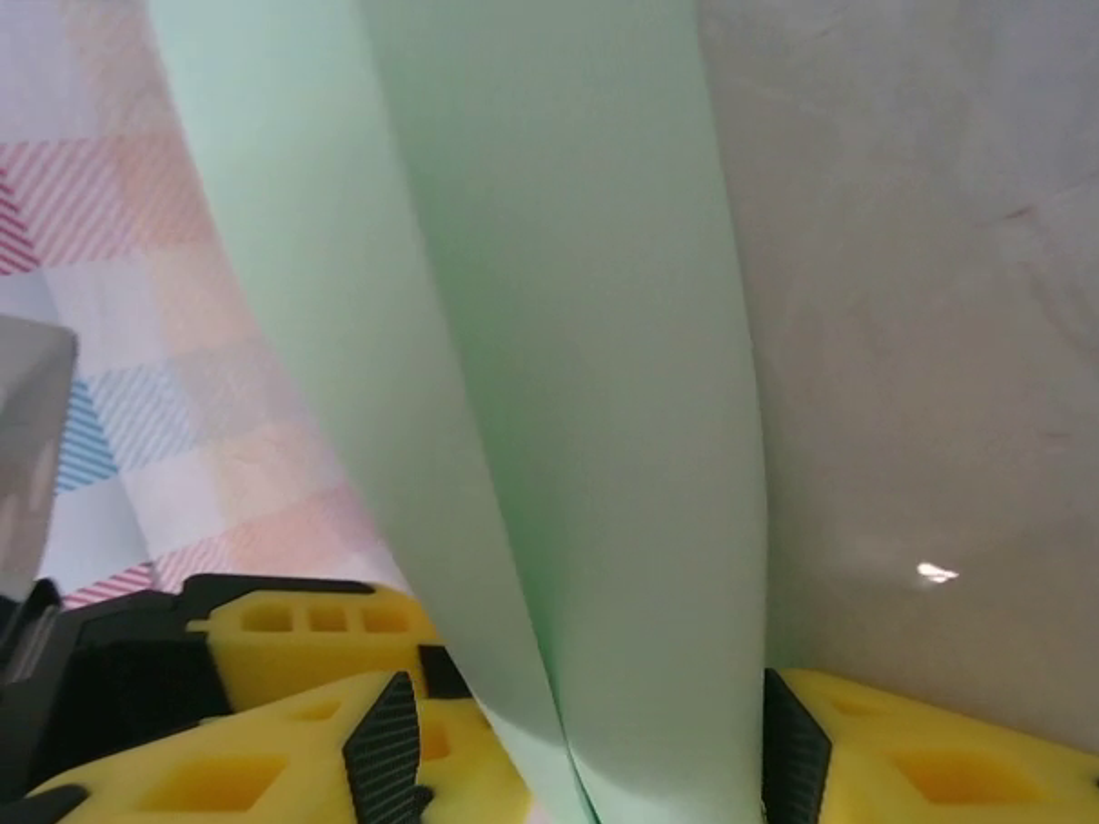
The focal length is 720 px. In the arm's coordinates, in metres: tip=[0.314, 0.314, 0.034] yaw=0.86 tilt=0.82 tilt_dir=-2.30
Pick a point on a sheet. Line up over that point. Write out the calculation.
Sheet: pixel (582, 363)
Where the gripper would land: (584, 707)
Offset right in the picture ~ -0.004 m
Offset up in the picture ~ 0.045 m
Picture right, in the arm's axes = (cos(yaw), sin(yaw)) = (cos(0.86), sin(0.86)) = (0.652, 0.758)
Picture up, in the arm's axes = (-sin(yaw), cos(yaw)) = (-0.758, 0.652)
Move = offset right * picture right + offset up * picture up = -0.004 * (0.652, 0.758) + 0.045 * (-0.758, 0.652) = (-0.037, 0.026) m
Target = tip + move = (0.314, 0.314) + (-0.037, 0.026) = (0.277, 0.340) m
Length of the move = sqrt((-0.037)**2 + 0.026**2) = 0.045 m
Lined up before moving (within 0.02 m)? 0.045 >= 0.02, so no
